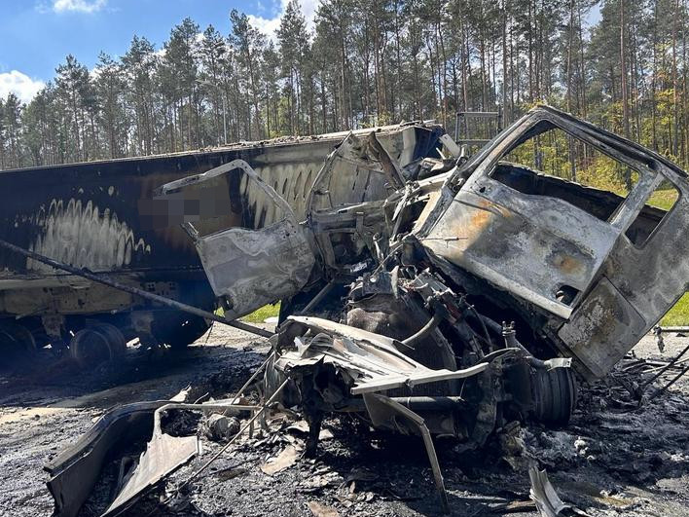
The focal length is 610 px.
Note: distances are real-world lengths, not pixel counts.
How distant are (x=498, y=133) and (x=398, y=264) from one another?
1352 mm

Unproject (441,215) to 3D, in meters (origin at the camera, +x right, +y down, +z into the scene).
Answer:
(0.68, -0.31, 4.39)

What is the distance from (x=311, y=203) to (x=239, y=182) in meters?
1.65

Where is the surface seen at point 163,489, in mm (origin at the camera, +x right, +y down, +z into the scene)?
(-989, 1253, 3295)

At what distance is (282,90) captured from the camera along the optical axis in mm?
35162

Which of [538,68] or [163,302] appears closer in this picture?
[163,302]

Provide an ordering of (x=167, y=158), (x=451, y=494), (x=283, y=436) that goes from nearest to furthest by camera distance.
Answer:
(x=451, y=494), (x=283, y=436), (x=167, y=158)

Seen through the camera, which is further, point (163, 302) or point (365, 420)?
point (163, 302)

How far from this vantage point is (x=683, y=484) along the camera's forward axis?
353 cm

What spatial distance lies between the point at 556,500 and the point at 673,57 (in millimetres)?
29526

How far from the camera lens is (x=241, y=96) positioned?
3667 centimetres

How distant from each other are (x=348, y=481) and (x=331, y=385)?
1.92ft

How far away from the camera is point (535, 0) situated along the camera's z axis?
26.4m

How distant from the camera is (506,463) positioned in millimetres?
3742

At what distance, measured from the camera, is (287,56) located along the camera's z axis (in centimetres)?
3118

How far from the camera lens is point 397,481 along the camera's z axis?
3.59 m

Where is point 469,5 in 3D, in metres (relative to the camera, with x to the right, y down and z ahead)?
(5.16, -10.50, 25.47)

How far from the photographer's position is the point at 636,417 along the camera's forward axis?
4.79 m

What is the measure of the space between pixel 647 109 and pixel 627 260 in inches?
1291

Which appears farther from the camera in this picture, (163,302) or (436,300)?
(163,302)

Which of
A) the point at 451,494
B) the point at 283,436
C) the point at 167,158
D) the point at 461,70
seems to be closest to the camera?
the point at 451,494

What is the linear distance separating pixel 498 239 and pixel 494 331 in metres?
0.61

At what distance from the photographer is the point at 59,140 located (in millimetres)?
46932
